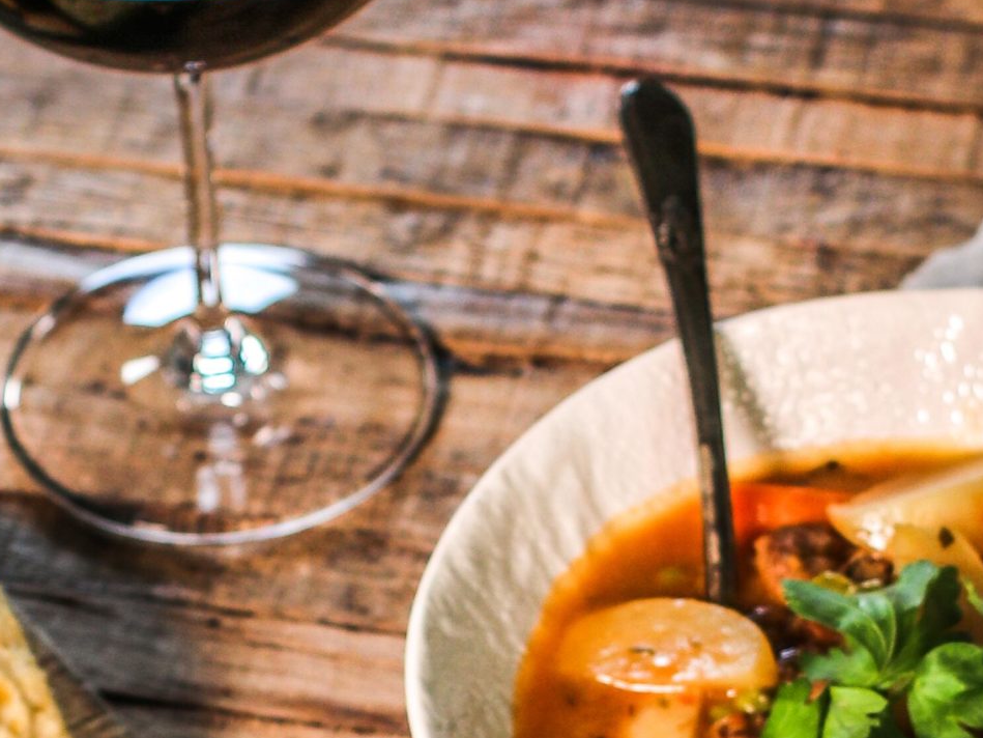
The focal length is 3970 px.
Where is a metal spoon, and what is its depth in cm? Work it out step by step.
Pixel: (692, 301)
Endpoints: (649, 78), (734, 603)
Size in the image = sqrt((734 - 649)**2 + (603 - 78)**2) = 532 px
Physical size ~ 11.0 cm
Depth = focal length * physical size / size in the image = 3970 * 11.0 / 532 = 82.1 cm
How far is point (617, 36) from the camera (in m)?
0.989
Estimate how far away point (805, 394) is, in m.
0.812
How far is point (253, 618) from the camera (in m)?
0.816
